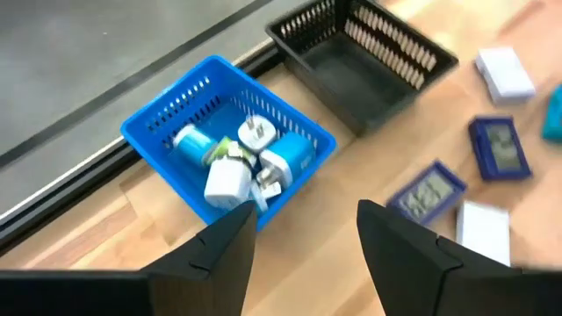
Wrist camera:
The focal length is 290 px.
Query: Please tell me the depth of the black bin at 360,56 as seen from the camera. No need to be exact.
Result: around 32 cm
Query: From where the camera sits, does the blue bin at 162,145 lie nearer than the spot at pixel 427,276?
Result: no
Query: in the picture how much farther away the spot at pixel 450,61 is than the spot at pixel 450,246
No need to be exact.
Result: around 18 cm
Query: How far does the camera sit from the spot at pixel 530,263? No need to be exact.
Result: around 22 cm
